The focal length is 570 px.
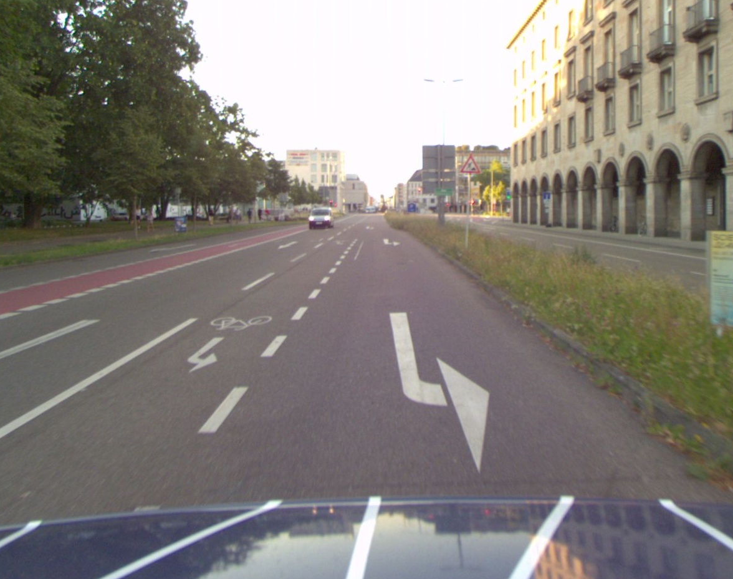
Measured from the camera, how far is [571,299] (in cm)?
791

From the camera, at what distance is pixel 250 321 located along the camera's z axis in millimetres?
8679

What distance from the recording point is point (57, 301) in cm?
1125

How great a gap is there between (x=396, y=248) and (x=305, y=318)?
1330cm

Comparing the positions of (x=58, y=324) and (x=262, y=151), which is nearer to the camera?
(x=58, y=324)

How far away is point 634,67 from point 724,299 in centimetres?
3023

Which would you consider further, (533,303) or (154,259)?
(154,259)

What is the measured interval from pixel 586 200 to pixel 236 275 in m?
32.6

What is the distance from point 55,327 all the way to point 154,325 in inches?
56.4

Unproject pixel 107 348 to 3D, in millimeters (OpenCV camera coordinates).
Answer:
(-3250, 700, 7353)

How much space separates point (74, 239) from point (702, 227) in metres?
31.8

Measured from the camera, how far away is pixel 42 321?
30.1 feet

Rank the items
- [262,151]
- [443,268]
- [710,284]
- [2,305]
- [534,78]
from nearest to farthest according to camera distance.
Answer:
1. [710,284]
2. [2,305]
3. [443,268]
4. [534,78]
5. [262,151]

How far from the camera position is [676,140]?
1067 inches

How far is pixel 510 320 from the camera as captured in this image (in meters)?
8.17

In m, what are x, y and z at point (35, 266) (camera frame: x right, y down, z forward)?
(-10.46, -0.82, 18.16)

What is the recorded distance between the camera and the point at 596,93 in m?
36.9

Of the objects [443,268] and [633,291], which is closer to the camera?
[633,291]

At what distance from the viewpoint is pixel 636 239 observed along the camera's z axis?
2906 centimetres

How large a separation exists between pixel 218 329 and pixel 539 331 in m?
4.42

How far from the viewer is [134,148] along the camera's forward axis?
89.6 ft

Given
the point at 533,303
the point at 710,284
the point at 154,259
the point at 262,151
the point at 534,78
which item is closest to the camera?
the point at 710,284

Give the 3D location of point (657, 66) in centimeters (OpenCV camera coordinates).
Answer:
(1542, -1181, 2853)
